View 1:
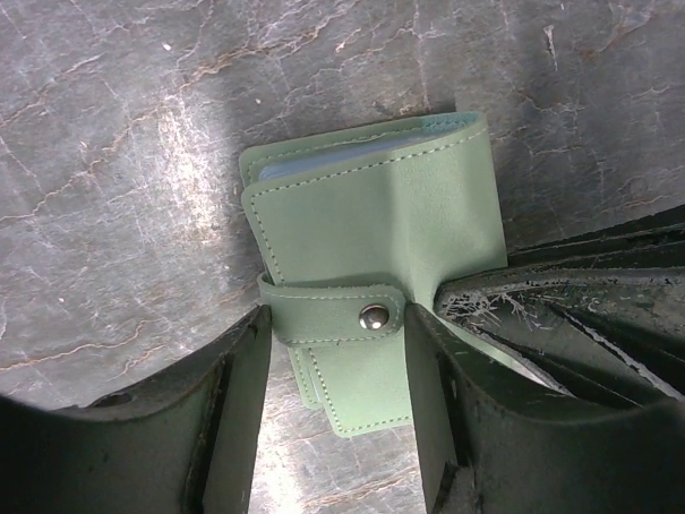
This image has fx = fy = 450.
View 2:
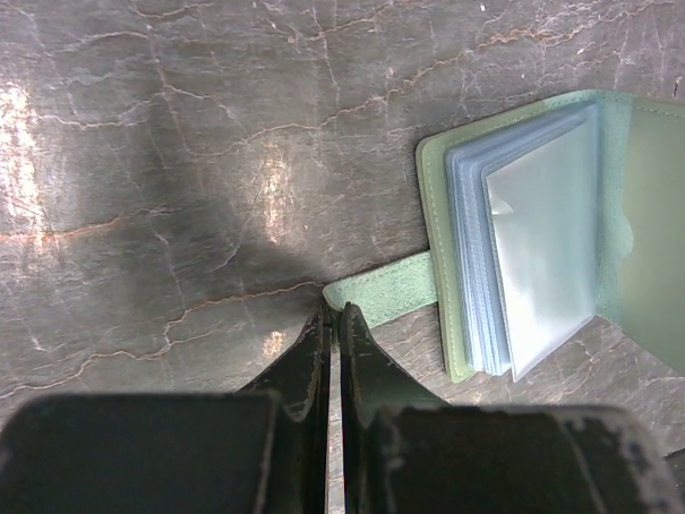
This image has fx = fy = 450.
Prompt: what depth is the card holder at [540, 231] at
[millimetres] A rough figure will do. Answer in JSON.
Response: {"value_mm": 163}

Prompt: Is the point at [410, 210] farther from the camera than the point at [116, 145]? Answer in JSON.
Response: {"value": true}

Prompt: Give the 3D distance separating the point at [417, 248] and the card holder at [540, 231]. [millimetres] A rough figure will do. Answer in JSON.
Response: {"value_mm": 46}

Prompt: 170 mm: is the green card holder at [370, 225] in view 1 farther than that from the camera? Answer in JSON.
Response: {"value": false}

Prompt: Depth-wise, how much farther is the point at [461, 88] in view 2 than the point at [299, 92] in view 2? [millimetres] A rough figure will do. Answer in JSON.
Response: {"value_mm": 22}

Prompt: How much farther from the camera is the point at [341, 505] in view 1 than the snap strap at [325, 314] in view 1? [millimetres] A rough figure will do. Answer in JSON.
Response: {"value_mm": 62}

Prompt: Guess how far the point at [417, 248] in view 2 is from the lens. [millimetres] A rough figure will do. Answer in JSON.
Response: {"value_mm": 163}

